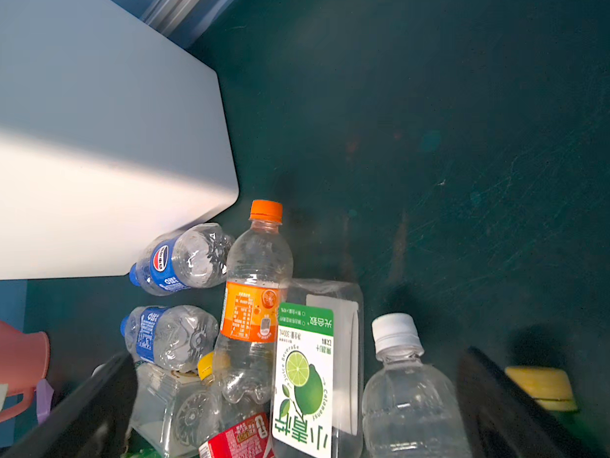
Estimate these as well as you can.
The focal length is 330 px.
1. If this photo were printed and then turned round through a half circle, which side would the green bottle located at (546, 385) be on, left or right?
left
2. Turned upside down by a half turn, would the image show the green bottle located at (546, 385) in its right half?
no
